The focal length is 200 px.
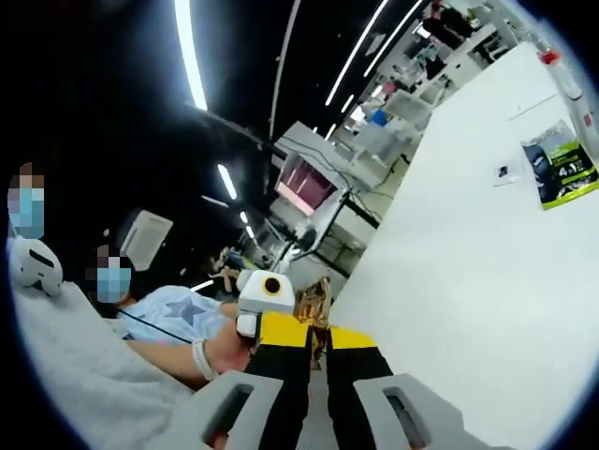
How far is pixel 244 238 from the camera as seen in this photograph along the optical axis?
14.686 feet

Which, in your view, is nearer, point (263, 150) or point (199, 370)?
point (199, 370)

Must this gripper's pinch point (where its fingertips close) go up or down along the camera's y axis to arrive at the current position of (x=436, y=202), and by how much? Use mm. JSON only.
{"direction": "up", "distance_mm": 125}

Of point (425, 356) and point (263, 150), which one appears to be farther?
point (263, 150)

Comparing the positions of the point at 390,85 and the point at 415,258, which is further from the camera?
the point at 390,85

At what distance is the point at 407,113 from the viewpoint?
4.912 ft

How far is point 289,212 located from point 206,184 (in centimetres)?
227.5

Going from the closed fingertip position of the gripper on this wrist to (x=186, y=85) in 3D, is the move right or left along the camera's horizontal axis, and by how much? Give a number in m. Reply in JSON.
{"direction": "left", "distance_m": 1.179}

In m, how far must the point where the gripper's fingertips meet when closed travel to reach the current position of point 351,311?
0.306

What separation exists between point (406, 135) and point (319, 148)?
2.689 metres

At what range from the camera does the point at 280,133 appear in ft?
14.807

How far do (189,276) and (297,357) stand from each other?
5.192 meters

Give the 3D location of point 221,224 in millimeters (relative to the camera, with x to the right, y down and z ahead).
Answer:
(-2153, -239, 4374)

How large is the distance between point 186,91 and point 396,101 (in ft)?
6.714

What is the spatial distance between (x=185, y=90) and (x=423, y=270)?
2.305 metres

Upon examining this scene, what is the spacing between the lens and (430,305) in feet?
0.735

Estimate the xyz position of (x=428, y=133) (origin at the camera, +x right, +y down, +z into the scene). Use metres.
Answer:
(0.495, -0.429, 0.657)

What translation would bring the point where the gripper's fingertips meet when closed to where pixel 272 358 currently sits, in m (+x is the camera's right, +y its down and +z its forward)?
(-0.027, -0.004, -0.059)

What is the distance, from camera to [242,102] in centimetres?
254.9

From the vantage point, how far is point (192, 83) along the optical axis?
115.5 centimetres

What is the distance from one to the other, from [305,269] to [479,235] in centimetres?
164.5

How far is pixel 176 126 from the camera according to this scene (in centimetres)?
166.5

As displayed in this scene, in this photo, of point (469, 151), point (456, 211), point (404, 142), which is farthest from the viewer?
point (404, 142)

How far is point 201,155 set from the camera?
2.480m

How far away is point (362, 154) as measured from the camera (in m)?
3.036

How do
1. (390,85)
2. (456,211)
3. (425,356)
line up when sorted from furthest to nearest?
(390,85), (456,211), (425,356)

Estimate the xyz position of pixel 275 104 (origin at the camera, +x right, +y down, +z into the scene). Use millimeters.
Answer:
(-705, -2534, 3219)
